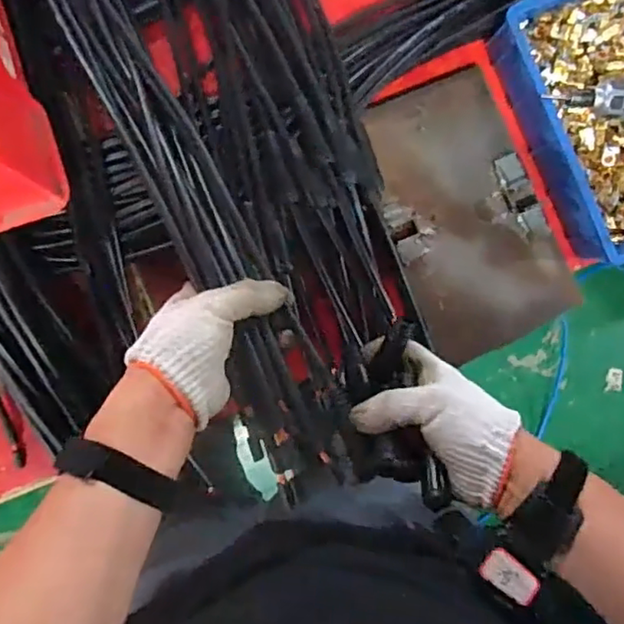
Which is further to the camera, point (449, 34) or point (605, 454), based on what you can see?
point (605, 454)

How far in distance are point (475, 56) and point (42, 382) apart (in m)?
0.559

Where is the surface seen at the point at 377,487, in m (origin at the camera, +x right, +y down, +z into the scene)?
(0.073, 0.187, 0.666)

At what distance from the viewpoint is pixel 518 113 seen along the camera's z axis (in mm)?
658

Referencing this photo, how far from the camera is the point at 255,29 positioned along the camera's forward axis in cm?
57.5

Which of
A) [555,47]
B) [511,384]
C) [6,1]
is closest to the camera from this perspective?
[6,1]

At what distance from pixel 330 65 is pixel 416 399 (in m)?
0.364

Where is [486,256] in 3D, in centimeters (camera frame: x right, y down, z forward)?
(19.4, -6.3, 65.8)

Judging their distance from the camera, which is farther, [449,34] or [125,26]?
[449,34]

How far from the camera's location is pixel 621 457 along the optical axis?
1.632 m

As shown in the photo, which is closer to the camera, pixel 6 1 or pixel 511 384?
pixel 6 1

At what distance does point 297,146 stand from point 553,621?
0.447 metres

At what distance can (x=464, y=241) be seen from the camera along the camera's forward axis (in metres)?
0.653

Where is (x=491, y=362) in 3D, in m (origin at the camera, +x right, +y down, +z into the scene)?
(0.438, 0.118, 1.458)

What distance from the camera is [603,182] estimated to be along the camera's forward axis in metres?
0.632

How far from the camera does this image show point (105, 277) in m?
0.590

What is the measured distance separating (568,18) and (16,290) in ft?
2.010

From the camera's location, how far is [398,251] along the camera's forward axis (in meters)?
0.641

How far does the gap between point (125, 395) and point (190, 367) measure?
0.153 ft

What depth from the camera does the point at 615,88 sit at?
584mm

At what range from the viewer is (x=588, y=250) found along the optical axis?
25.80 inches

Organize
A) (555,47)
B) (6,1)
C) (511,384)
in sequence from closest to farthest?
(6,1)
(555,47)
(511,384)

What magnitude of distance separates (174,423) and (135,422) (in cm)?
3.0
